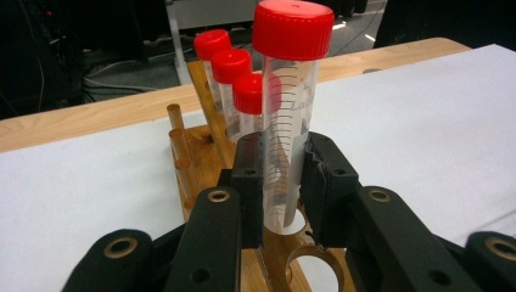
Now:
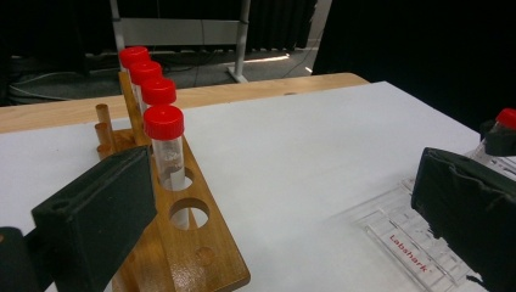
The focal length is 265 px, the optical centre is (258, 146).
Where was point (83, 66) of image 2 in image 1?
[142, 53]
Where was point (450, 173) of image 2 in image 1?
on the gripper
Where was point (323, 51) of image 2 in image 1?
[390, 13]
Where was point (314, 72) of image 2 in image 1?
[378, 40]
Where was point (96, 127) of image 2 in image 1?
[170, 134]
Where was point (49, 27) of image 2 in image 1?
[111, 18]
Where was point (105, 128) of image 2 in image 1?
[180, 135]
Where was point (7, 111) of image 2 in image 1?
[82, 110]
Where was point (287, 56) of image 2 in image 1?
[344, 24]
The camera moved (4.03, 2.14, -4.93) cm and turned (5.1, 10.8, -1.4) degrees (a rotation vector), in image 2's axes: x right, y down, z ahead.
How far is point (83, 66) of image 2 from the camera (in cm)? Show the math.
Match in image 1: (142, 53)
Lens distortion: small
Corrected for the turn = (142, 53) rotated by (-5.1, -10.8, 1.4) degrees = (83, 67)
Shift in y = 67 − 66 = 1 px, too small to triangulate
Depth ≈ 136.5 cm
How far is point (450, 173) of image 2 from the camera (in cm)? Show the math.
Match in image 1: it moves with the camera, so can't triangulate
Depth ≈ 7.2 cm
